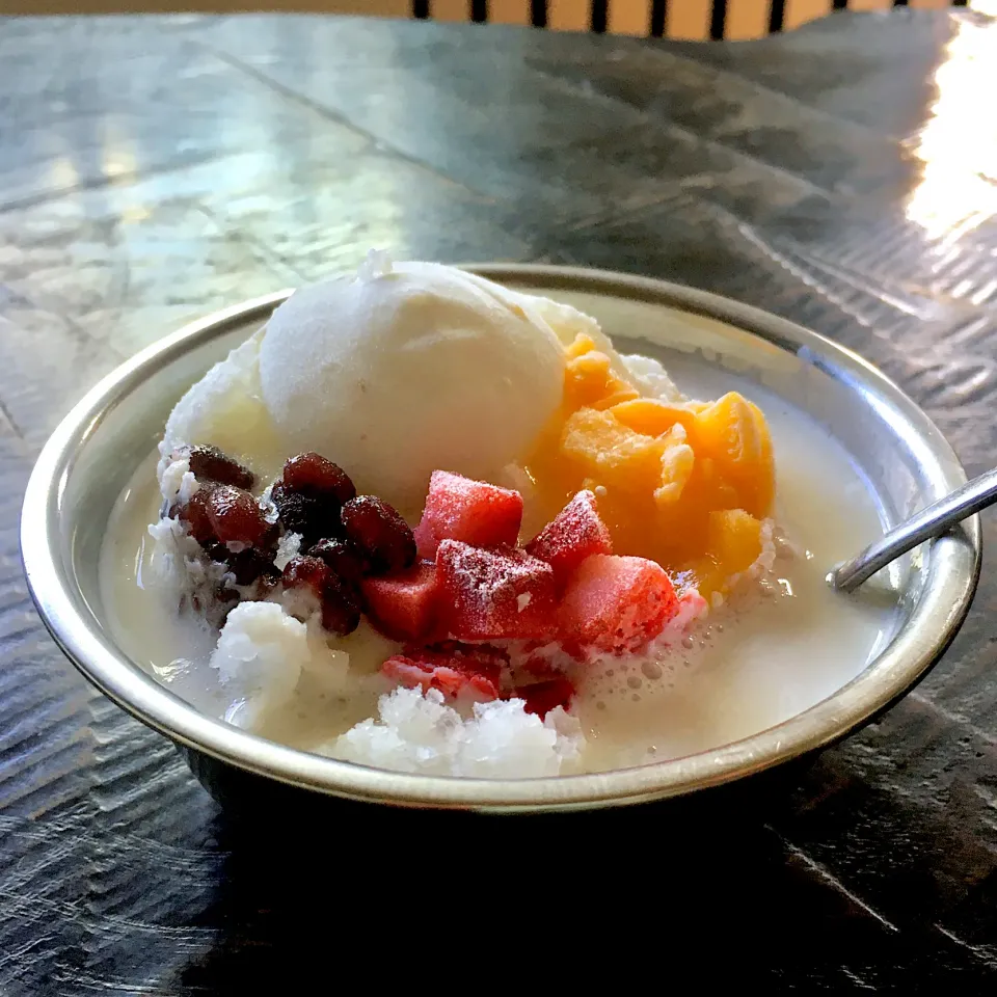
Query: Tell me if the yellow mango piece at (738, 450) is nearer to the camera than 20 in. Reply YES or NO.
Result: YES
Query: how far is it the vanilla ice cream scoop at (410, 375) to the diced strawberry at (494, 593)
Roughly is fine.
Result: 2 in
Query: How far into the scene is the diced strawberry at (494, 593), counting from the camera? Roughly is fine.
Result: 10 in
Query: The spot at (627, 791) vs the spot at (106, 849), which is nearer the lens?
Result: the spot at (627, 791)
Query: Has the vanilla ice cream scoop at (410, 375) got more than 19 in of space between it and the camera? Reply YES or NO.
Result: NO
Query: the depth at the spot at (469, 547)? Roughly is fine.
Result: 11 in
